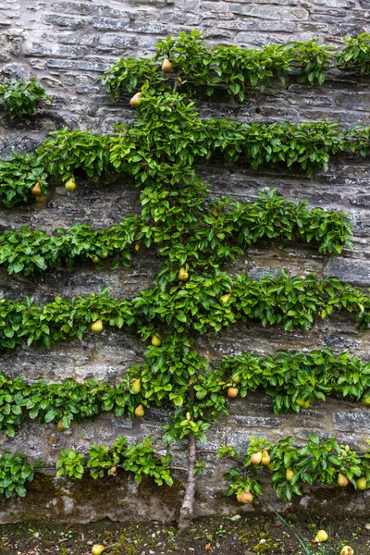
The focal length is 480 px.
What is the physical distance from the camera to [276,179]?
306 centimetres

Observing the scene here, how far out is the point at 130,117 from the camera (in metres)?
3.08

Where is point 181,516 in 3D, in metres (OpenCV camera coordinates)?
(-0.02, 1.38, 2.75)

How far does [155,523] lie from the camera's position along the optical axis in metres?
2.79

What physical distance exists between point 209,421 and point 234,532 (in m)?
0.62

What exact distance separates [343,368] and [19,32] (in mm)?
2951

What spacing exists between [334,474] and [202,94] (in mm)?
2472

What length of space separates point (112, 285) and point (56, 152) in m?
0.89

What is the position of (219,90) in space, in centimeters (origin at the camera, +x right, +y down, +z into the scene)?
(22, -121, 307)

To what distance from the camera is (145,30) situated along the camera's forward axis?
10.2 feet

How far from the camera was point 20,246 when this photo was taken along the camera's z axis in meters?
2.92

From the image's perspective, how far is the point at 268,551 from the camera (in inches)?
101

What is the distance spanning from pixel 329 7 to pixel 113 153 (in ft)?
5.76

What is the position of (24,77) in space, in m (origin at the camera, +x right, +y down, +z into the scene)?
(-1.04, -1.30, 3.08)

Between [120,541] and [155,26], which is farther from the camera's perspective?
[155,26]

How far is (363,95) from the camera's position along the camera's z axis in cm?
310

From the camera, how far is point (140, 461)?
277 centimetres

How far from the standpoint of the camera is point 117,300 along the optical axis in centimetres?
301

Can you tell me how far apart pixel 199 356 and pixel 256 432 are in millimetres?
574
